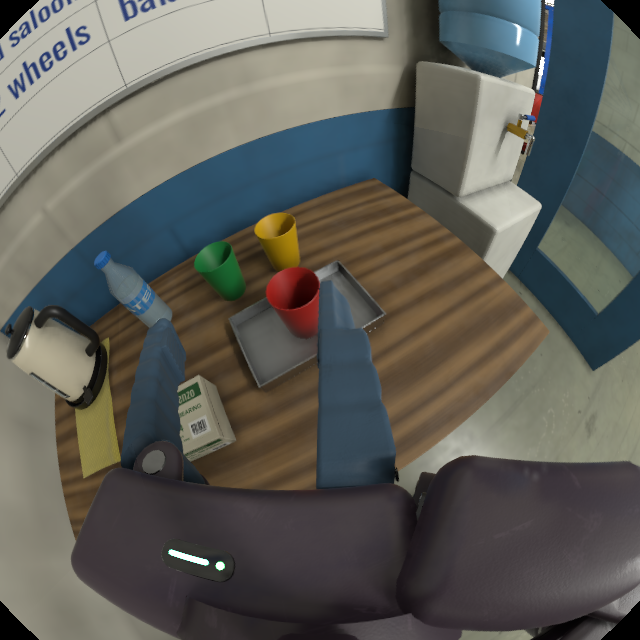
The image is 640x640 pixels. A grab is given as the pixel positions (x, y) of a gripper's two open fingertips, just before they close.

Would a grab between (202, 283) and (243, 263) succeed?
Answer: Yes

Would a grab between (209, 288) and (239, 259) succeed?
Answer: Yes

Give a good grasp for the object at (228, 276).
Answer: [[203, 288], [244, 262]]

